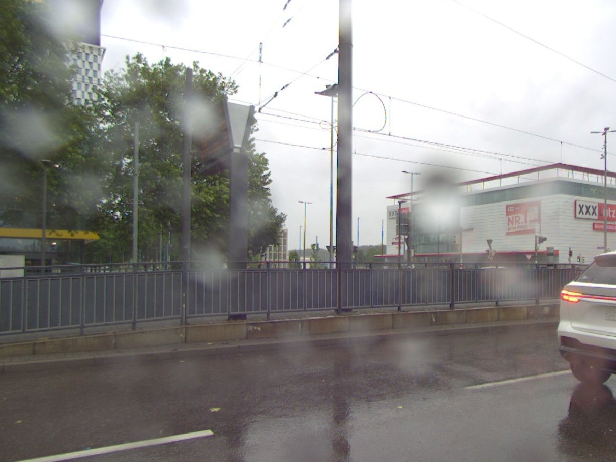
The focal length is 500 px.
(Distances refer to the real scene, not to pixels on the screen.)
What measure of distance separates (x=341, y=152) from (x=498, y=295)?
16.3 ft

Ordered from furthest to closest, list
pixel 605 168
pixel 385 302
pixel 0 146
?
1. pixel 605 168
2. pixel 0 146
3. pixel 385 302

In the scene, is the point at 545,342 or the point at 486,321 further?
the point at 486,321

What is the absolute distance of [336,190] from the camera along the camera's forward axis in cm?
980

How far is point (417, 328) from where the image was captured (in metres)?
9.28

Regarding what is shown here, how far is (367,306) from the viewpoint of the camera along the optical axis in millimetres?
9801

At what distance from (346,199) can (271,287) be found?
2383 mm

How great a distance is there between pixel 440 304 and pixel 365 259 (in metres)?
2.15

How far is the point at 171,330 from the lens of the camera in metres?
7.58

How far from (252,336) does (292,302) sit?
952 millimetres

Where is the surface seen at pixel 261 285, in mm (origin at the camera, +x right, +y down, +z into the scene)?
(-772, 889, 8518)

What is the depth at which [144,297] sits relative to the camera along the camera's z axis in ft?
24.8

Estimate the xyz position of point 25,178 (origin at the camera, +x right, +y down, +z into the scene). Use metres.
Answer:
(-20.02, -3.56, 36.82)

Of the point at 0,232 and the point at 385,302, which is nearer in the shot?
the point at 385,302

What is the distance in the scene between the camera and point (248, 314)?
8554mm

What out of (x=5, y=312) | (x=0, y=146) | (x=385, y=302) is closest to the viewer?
(x=5, y=312)

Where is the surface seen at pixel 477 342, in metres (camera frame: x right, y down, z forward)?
(3.68, 2.33, 10.60)

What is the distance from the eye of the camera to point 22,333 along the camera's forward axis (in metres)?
6.99

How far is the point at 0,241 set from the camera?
50154 millimetres

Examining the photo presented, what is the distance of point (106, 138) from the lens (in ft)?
125

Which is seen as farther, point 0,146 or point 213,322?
point 0,146

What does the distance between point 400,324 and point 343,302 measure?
4.17 feet

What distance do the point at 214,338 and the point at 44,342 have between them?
89.9 inches
